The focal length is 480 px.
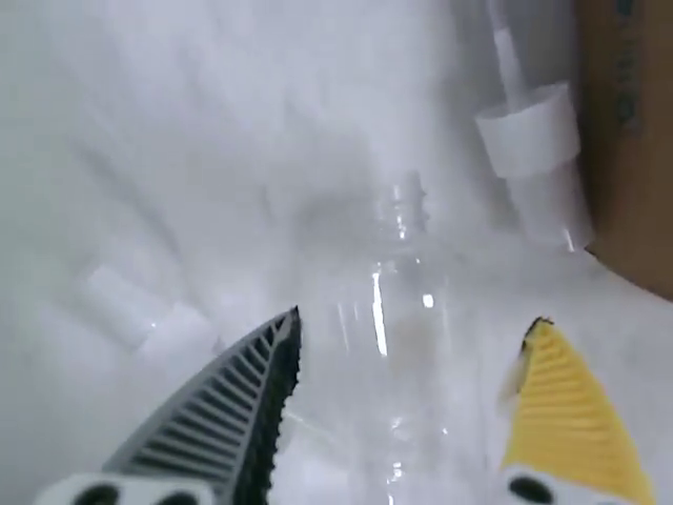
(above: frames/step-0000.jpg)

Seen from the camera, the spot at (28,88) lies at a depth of 12.6 centimeters.
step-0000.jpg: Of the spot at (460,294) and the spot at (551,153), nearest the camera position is the spot at (551,153).
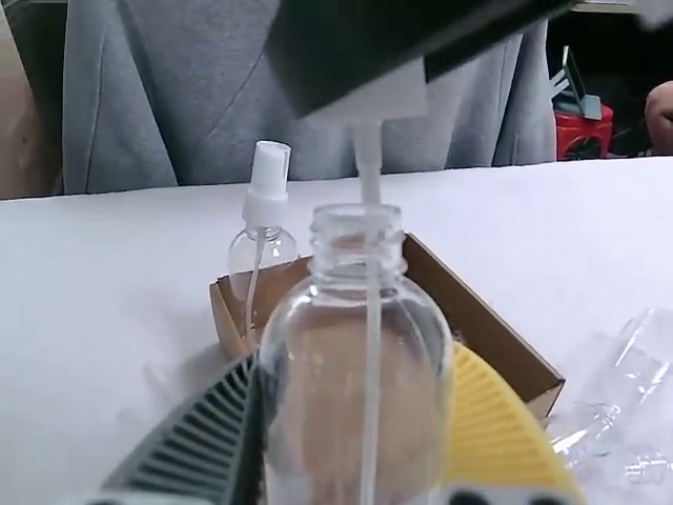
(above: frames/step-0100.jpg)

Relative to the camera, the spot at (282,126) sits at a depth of 49.7 centimeters.
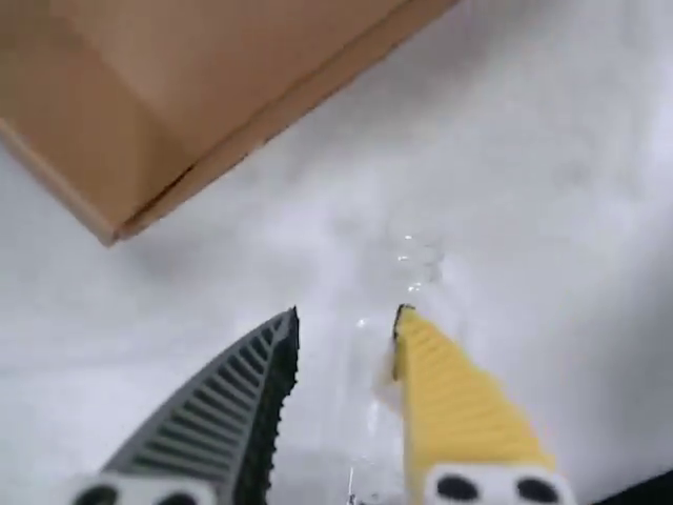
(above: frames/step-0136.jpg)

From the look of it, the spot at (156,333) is 17.0 centimeters from the camera.
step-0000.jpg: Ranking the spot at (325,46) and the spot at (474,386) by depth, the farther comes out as the spot at (474,386).
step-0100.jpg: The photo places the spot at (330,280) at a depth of 9.2 centimeters.
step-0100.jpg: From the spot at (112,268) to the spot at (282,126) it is 22.8 centimeters.
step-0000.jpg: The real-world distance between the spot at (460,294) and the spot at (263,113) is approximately 7.7 centimeters.
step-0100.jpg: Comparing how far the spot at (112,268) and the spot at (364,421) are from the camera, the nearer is the spot at (364,421).
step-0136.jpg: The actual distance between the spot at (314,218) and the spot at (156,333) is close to 7.3 centimeters.
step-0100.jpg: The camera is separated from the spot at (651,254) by 41.4 centimeters.
